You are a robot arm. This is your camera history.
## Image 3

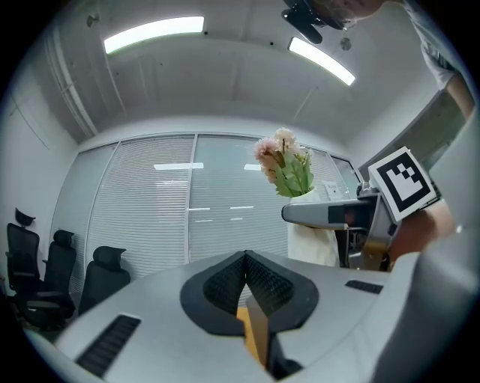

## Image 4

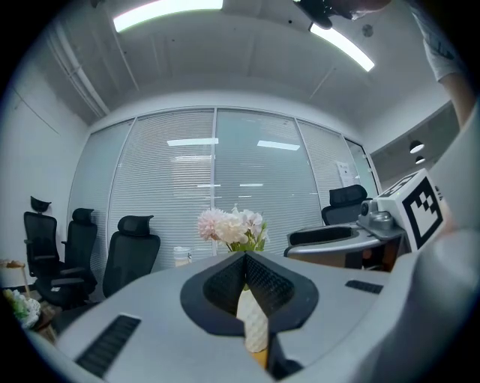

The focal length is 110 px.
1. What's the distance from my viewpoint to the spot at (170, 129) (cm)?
103.0 centimeters
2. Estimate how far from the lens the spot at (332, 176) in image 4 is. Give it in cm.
120.6 centimeters
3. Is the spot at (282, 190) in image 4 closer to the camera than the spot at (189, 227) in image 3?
no
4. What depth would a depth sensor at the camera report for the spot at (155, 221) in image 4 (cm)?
78.9 centimeters
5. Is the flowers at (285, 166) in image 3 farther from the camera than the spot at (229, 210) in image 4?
no
